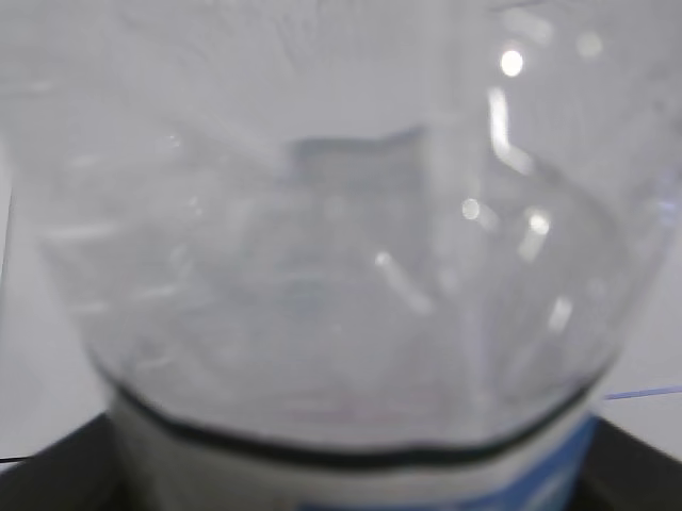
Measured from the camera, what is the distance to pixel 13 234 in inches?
19.76

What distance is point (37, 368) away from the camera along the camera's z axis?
0.466 meters

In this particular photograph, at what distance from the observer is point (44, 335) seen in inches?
18.69

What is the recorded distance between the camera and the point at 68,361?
0.465 metres

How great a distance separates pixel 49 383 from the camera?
462 mm
